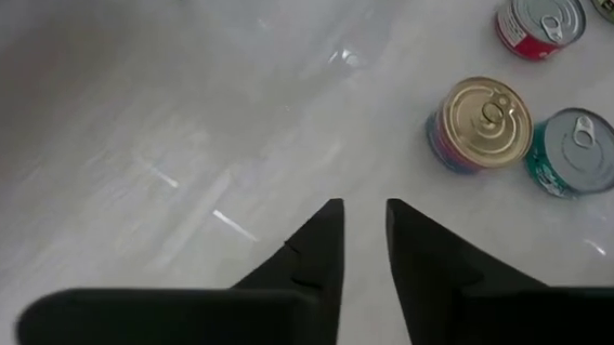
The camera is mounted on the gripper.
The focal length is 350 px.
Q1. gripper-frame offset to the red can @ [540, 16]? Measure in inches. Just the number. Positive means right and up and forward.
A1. (+8.5, +2.8, +12.1)

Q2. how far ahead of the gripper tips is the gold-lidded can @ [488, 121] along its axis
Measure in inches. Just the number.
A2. 8.4

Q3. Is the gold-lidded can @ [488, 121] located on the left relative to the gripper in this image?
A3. No

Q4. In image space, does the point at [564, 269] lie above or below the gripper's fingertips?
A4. Below

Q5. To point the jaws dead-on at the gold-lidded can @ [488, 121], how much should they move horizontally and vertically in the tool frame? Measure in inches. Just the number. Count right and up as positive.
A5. (+5.3, -0.9)

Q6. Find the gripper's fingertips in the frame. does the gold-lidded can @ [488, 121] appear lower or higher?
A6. Higher

